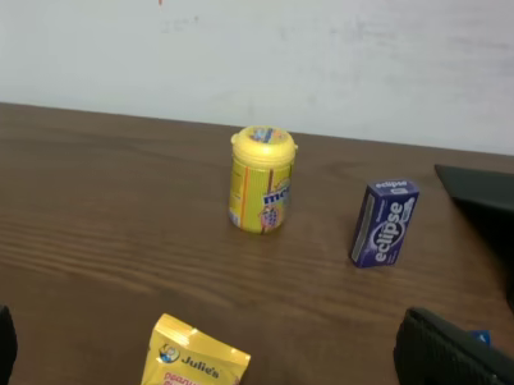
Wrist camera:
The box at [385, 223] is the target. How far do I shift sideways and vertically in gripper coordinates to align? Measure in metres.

Move the gripper 0.148 metres right and 0.105 metres down.

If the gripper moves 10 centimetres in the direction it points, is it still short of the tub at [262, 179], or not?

yes

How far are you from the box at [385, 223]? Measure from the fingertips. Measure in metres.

The gap is 0.282 metres.

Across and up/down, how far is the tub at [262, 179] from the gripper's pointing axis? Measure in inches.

Aligning the claw with the tub at [262, 179] in the gripper frame takes 2.0 inches right and 3.3 inches down.

